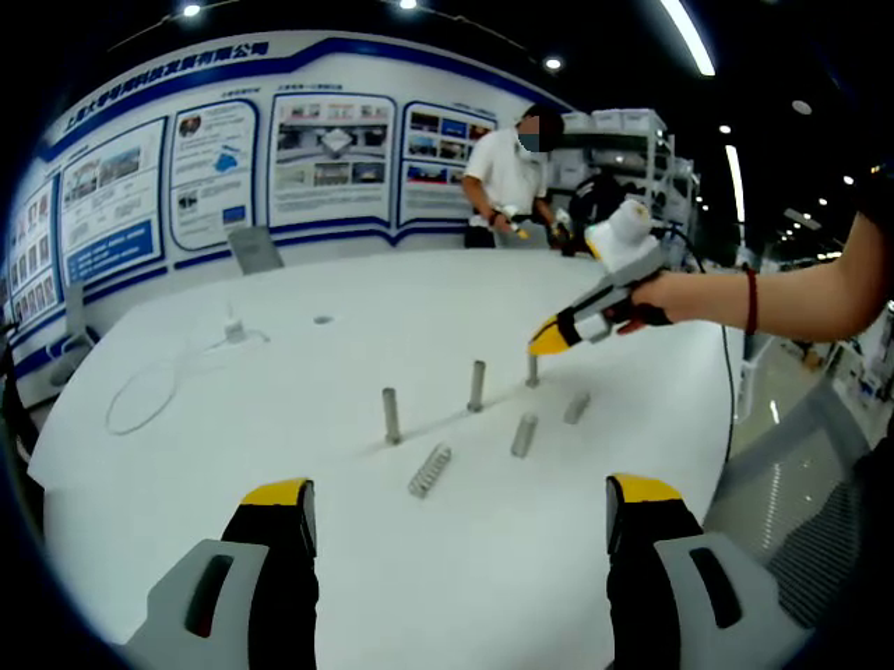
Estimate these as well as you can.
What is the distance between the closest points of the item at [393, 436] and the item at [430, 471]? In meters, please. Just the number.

0.035

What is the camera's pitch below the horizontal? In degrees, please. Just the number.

25

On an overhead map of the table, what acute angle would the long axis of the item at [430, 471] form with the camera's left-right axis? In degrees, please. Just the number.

64

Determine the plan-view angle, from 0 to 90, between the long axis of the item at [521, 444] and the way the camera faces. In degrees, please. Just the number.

24

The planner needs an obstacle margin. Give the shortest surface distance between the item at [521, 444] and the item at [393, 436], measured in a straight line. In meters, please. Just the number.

0.105

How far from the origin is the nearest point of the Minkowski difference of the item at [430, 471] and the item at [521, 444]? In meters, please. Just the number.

0.058

